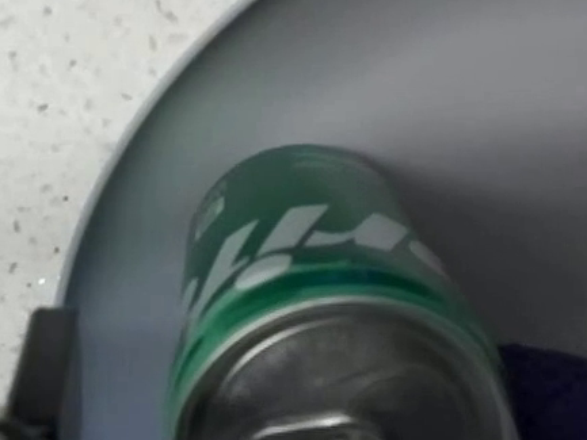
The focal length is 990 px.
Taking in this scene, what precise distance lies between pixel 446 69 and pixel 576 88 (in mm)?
32

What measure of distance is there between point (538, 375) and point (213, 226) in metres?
0.090

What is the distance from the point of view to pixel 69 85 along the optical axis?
0.795ft

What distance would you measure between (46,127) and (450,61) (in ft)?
0.331

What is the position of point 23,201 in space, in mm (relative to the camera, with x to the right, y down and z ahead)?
(-69, -5, 249)

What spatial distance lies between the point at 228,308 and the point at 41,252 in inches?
4.03

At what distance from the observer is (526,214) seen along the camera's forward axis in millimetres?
264

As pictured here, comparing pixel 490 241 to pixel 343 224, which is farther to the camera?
pixel 490 241

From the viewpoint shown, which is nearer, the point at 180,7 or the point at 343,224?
the point at 343,224

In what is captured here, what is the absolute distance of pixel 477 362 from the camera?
161 millimetres

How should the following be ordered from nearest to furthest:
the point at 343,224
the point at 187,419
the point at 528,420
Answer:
the point at 187,419
the point at 343,224
the point at 528,420

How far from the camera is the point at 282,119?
249 mm

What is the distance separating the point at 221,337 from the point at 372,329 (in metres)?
0.024

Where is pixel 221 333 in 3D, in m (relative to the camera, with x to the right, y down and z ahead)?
(-0.012, 0.019, 0.161)

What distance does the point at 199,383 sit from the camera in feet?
0.522

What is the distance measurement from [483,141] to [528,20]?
3.1 cm

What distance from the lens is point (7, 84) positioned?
240 mm

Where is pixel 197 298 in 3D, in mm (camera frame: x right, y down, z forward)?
(-18, 15, 187)

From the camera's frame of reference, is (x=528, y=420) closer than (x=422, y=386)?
No

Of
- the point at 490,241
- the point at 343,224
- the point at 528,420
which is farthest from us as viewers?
the point at 490,241

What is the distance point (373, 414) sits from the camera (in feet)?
0.528

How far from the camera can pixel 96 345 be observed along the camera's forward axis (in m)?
0.258

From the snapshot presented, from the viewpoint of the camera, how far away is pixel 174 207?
0.826ft
